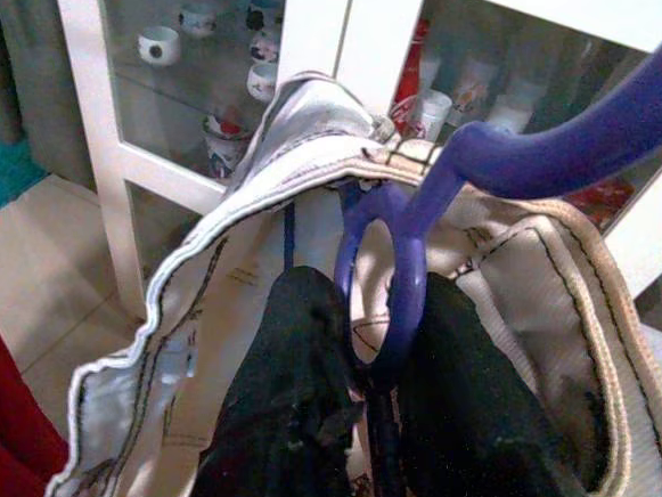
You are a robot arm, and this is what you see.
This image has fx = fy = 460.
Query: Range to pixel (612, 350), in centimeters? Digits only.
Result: 8.3
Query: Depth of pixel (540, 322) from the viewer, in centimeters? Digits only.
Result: 9.2
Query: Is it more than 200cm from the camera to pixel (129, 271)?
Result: no
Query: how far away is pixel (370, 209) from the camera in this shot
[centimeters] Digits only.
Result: 8.3
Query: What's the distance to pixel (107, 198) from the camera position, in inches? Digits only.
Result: 28.4
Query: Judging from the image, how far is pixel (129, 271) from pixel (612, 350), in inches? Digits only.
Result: 33.4
